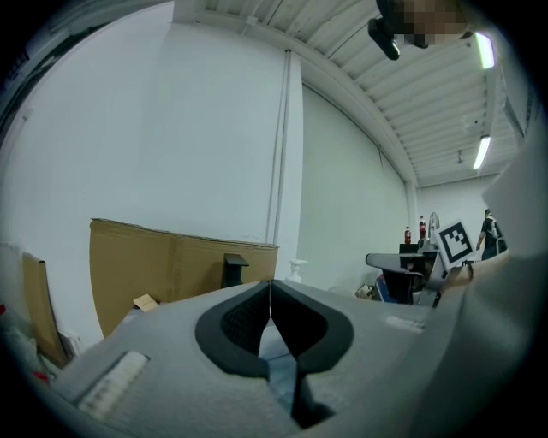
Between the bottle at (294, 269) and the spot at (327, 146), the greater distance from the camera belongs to the spot at (327, 146).
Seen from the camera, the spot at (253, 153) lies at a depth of 18.4 inches.
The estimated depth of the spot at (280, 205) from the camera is 18.3 inches.
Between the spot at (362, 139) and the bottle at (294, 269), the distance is 75.8 inches.
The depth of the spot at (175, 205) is 13.2 inches.
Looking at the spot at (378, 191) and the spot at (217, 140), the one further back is the spot at (378, 191).
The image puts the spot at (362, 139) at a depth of 53.2 inches.
